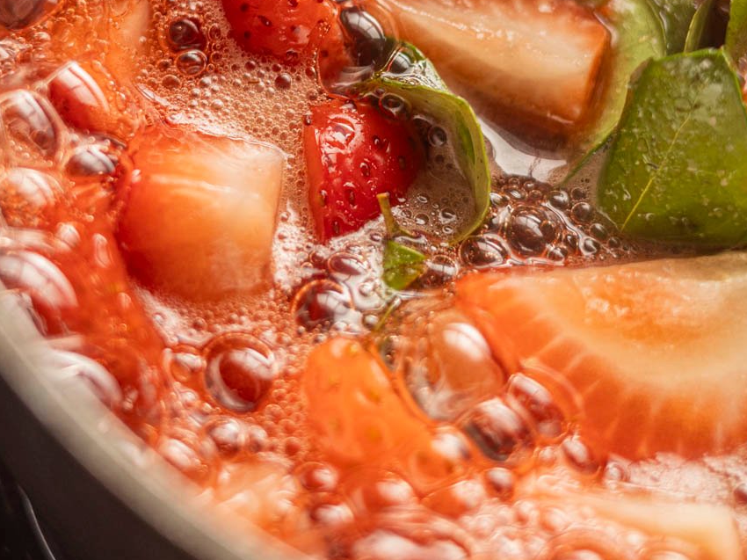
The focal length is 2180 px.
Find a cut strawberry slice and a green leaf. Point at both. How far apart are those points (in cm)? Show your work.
Cut strawberry slice: pixel (659, 345), depth ≈ 21.5 cm
Green leaf: pixel (683, 156), depth ≈ 21.7 cm
Difference in the image plane ≈ 1.9 cm
Depth difference = 21.7 - 21.5 = 0.2 cm
Straight-line distance = √(difference in the image plane² + depth difference²) = √(1.9² + 0.2²) = 1.9 cm
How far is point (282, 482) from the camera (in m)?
0.205
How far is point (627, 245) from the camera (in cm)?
22.4
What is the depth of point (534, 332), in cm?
21.4
